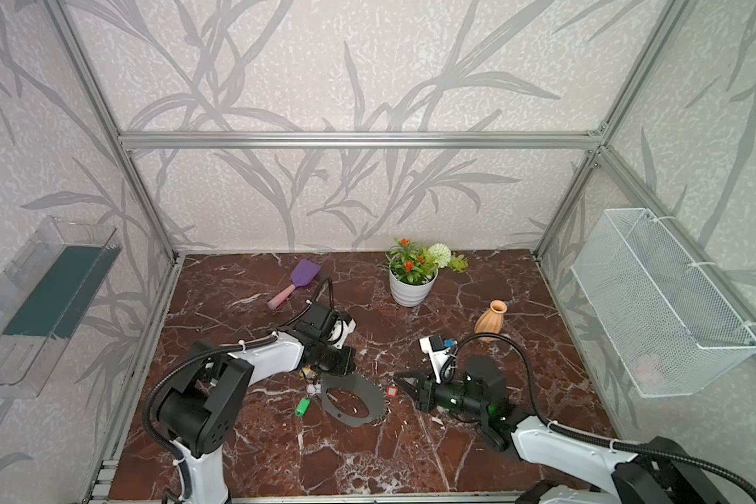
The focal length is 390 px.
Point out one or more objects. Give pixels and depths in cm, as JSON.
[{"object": "purple pink toy spatula", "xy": [305, 271], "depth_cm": 116.3}, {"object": "white pot with flowers", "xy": [413, 272], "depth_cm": 99.4}, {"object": "white wire mesh basket", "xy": [686, 342], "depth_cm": 61.5}]
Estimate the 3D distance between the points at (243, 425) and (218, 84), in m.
0.776
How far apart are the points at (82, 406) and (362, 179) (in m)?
0.871
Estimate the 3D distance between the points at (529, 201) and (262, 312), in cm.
83.6
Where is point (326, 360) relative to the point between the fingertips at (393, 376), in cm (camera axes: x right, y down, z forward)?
-14.1, -3.5, -0.2
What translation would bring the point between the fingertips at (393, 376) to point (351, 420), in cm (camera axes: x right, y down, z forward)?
-8.8, 11.6, 6.6
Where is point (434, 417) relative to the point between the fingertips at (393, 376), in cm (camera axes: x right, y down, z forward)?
10.4, 11.0, 6.7
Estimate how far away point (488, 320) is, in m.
0.968
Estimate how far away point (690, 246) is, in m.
0.732
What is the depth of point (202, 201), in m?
1.123
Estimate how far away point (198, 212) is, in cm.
115.6
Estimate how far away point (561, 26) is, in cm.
79.9
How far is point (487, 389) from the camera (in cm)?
65.7
